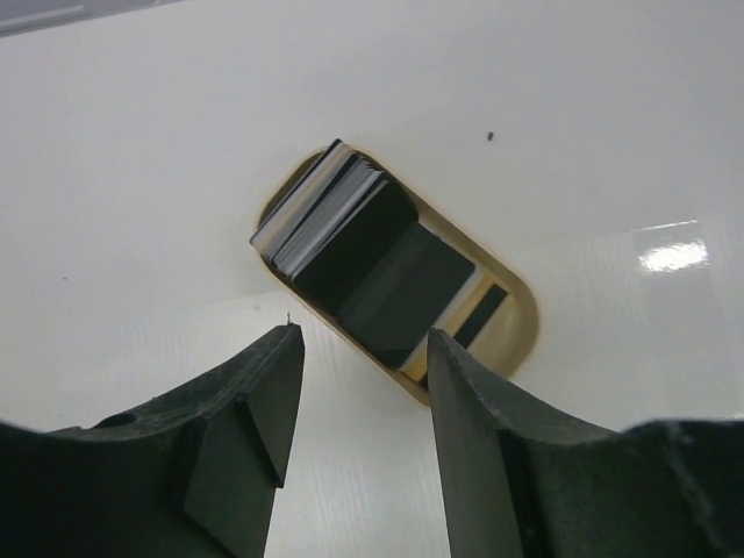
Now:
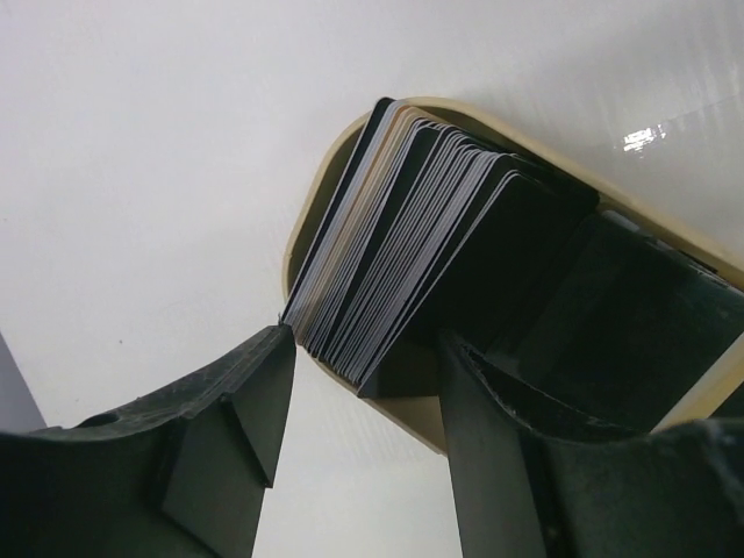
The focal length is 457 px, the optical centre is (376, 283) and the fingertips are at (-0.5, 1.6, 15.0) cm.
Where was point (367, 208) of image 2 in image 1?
[318, 185]
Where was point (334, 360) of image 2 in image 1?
[278, 263]
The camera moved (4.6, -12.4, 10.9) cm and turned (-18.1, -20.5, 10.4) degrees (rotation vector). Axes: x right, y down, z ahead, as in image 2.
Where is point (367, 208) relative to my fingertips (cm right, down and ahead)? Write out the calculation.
Same point in image 1: (318, 185)
Lens distortion: small
With the camera's turn undone = (318, 185) rotated by (18.1, 20.5, -10.4) degrees = (453, 12)
Parallax in y = 12 - 208 = -196 px
Pixels from centre = 12 - 283 = -271 px
Depth = (focal length * move down - pixels from centre * move ahead) / parallax = (457 * (-12.4) - (-271) * 10.9) / (-196) = (-5666.8 - (-2953.9)) / (-196) = -2712.9 / (-196) = 13.8 cm
Right of the camera = (x - centre x) * depth / focal length = (367 - 376) * 13.8 / 457 = -0.3 cm
Down from the camera = (y - centre y) * depth / focal length = (208 - 283) * 13.8 / 457 = -2.3 cm
Offset = (right, down, depth) - fingertips = (-0.3, -2.3, 13.8) - (-0.5, 1.6, 15.0) = (0.2, -3.9, -1.2) cm
If I closed now, would that point be between the fingertips? no
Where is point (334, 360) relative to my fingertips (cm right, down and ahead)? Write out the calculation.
Same point in image 1: (278, 263)
Lens distortion: small
With the camera's turn undone = (278, 263) rotated by (18.1, 20.5, -10.4) degrees = (427, 116)
Parallax in y = 116 - 360 = -244 px
Pixels from centre = 116 - 283 = -167 px
Depth = (focal length * move down - pixels from centre * move ahead) / parallax = (457 * (-12.4) - (-167) * 10.9) / (-244) = (-5666.8 - (-1820.3)) / (-244) = -3846.5 / (-244) = 15.8 cm
Right of the camera = (x - centre x) * depth / focal length = (334 - 376) * 15.8 / 457 = -1.5 cm
Down from the camera = (y - centre y) * depth / focal length = (360 - 283) * 15.8 / 457 = 2.7 cm
Offset = (right, down, depth) - fingertips = (-1.5, 2.7, 15.8) - (-0.5, 1.6, 15.0) = (-1.0, 1.1, 0.8) cm
If I closed now, would that point be between the fingertips? maybe
